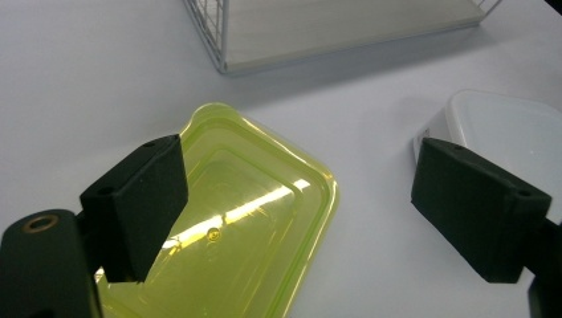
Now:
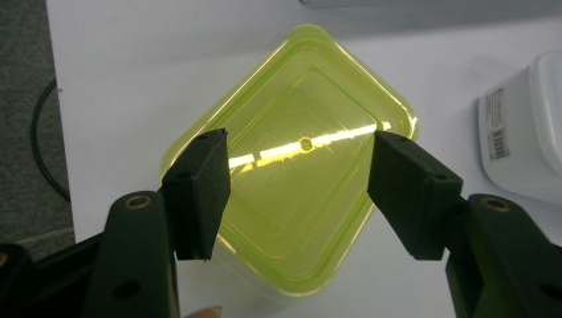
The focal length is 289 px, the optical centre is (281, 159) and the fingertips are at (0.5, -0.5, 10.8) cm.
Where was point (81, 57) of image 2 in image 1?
out of view
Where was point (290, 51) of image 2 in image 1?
[195, 132]
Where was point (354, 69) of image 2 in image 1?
[263, 140]
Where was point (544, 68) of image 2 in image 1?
[456, 107]
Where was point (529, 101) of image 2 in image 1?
[451, 140]
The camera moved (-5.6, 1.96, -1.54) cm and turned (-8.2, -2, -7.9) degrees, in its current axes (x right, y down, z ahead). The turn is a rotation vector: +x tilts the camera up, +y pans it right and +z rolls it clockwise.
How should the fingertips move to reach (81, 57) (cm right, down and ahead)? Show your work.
In image 1: out of view, so can't triangulate
Depth ≈ 20.6 cm
Right of the camera = (x - centre x) × depth / focal length = (81 - 281) × 20.6 / 289 = -14.3 cm
Down from the camera = (y - centre y) × depth / focal length = (57 - 159) × 20.6 / 289 = -7.3 cm
From the fingertips = (right, down, depth) - fingertips = (-14.3, -7.3, 20.6) - (0.5, -0.5, 10.8) = (-14.8, -6.8, 9.8) cm
Between the fingers? no
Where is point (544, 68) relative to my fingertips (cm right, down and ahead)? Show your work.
In image 1: (456, 107)
Lens distortion: small
Corrected for the turn = (456, 107) rotated by (8.2, 2, 7.9) degrees = (485, 88)
Shift in x = 485 - 544 = -59 px
Pixels from centre = 485 - 281 = 204 px
Depth = (focal length × move right - pixels from centre × move ahead) / shift = (289 × (-5.6) - 204 × (-1.54)) / (-59) = (-1618.4 - (-314.16)) / (-59) = -1304.24 / (-59) = 22.1 cm
Right of the camera ≈ 20.3 cm
Down from the camera ≈ -7.1 cm
From the fingertips = (right, down, depth) - fingertips = (20.3, -7.1, 22.1) - (0.5, -0.5, 10.8) = (19.8, -6.6, 11.3) cm
Between the fingers? no
